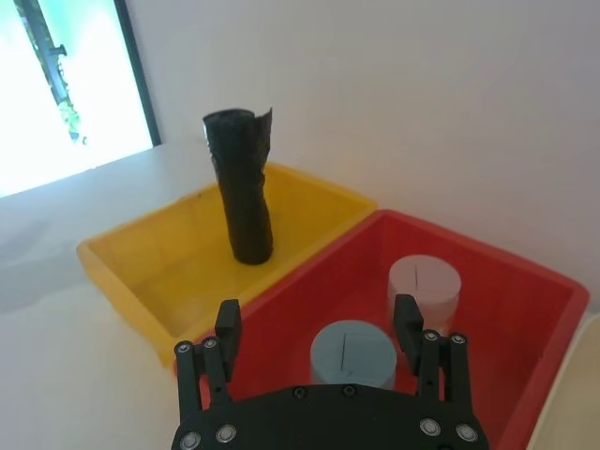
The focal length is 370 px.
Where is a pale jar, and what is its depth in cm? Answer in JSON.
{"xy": [424, 286], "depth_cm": 25.6}
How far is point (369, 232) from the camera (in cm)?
35.0
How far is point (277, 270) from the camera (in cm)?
29.8
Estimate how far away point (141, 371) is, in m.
0.306
